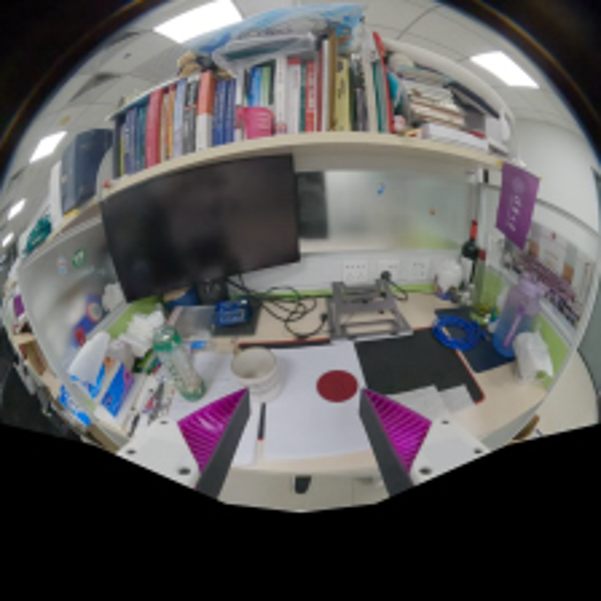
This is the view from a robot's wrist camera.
more distant: the spot at (374, 266) or the black monitor: the spot at (374, 266)
depth reading for the round red disc: 46.6 cm
depth of the spot at (401, 438): 9.1 cm
